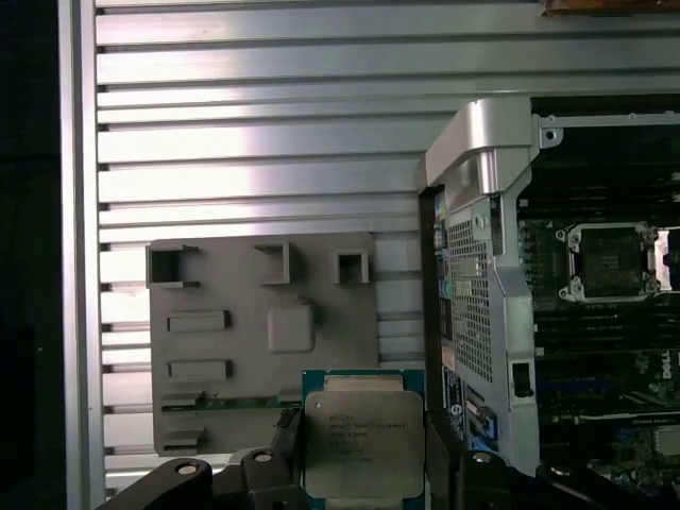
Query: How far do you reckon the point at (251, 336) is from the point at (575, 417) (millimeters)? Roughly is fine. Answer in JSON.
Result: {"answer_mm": 286}
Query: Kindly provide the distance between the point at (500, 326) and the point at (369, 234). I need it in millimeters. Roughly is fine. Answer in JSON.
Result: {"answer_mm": 187}
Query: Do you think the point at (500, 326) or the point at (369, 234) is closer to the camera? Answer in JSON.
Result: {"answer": "point at (500, 326)"}
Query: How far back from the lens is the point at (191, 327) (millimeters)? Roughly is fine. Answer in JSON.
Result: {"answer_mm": 394}
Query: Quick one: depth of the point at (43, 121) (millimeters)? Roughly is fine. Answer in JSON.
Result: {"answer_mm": 1238}
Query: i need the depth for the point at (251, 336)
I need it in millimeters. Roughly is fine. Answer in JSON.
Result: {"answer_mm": 405}
